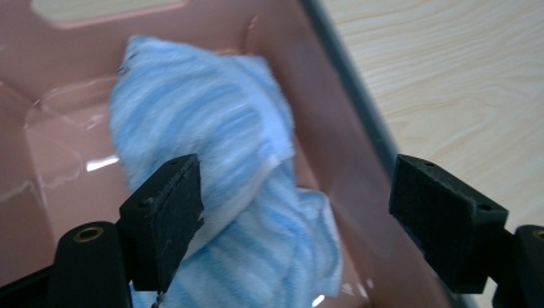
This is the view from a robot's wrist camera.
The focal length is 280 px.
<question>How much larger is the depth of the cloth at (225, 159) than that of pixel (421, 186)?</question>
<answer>Roughly 58 mm farther from the camera.</answer>
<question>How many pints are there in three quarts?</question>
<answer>There are six pints in three quarts.</answer>
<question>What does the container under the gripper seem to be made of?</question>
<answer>It seems to be made of smooth, shiny plastic.</answer>
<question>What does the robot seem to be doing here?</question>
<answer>It seems to be picking up a cloth from a container or putting it in there.</answer>
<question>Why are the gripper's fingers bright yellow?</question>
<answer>They aren't yellow; they're black.</answer>
